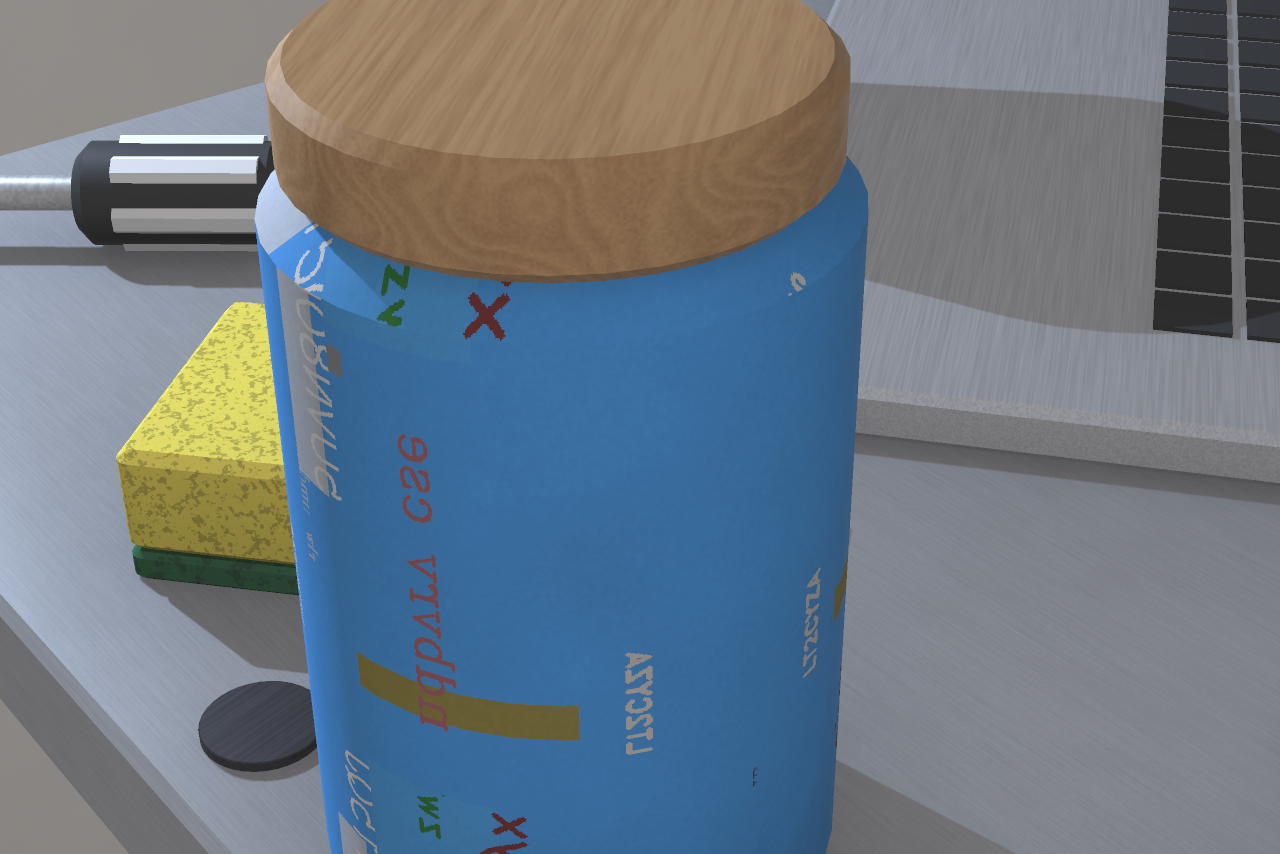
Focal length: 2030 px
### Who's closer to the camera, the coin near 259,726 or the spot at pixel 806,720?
When the coin near 259,726 and the spot at pixel 806,720 are compared by distance to the camera, the closer is the spot at pixel 806,720.

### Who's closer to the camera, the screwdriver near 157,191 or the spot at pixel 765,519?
When the screwdriver near 157,191 and the spot at pixel 765,519 are compared by distance to the camera, the closer is the spot at pixel 765,519.

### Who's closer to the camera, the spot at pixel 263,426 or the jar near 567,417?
When the spot at pixel 263,426 and the jar near 567,417 are compared by distance to the camera, the closer is the jar near 567,417.

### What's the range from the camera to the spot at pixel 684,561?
Relative to the camera, the spot at pixel 684,561 sits at a depth of 24.2 cm.

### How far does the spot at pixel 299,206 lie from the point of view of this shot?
The spot at pixel 299,206 sits 23.6 cm from the camera.

